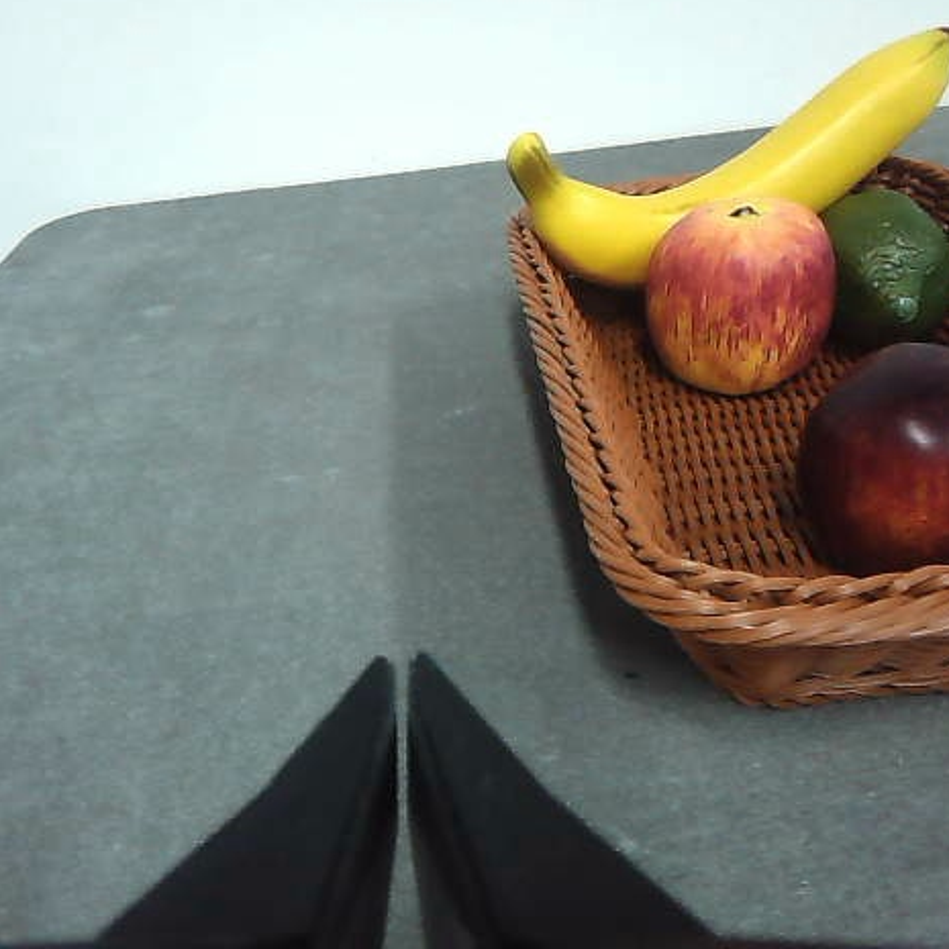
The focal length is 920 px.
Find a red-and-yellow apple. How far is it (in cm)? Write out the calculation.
Location: (739, 292)
Endpoints: (739, 201), (739, 394)
Size in pixels = 394 - 201 = 193 px
True size ≈ 7.3 cm
Depth = focal length × true size / size in pixels = 920 × 7.3 / 193 = 34.8 cm
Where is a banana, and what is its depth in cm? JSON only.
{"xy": [735, 164], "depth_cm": 39.8}
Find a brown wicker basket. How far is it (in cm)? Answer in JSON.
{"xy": [694, 582], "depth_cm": 20.7}
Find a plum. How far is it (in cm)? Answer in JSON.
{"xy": [919, 460], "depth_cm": 24.6}
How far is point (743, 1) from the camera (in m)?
0.642
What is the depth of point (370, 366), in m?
0.446
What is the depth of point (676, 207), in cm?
38.6
